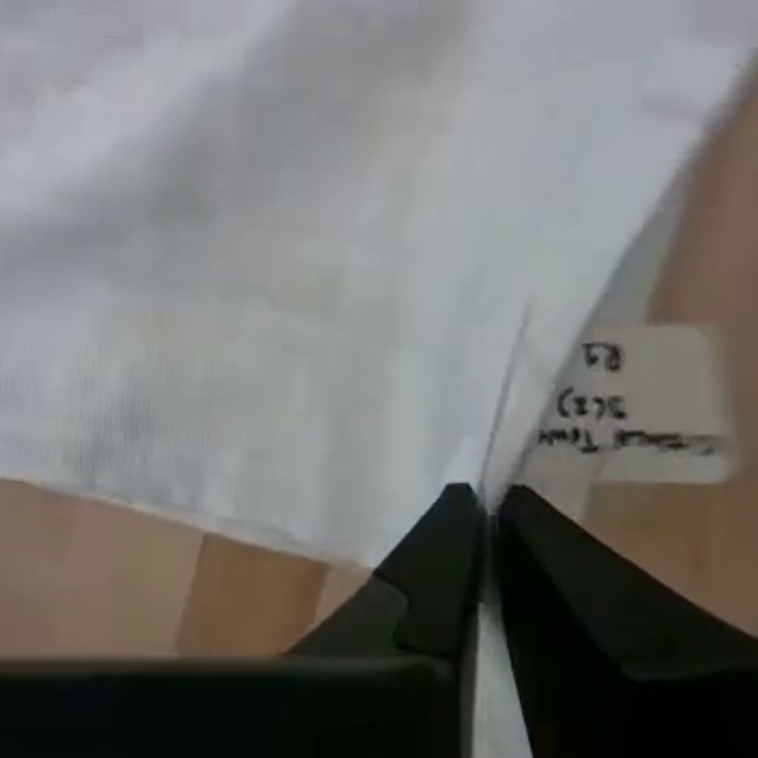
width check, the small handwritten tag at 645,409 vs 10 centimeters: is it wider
No.
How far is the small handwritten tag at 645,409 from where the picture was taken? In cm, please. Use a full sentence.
Relative to the camera, the small handwritten tag at 645,409 sits at a depth of 23.4 centimeters.
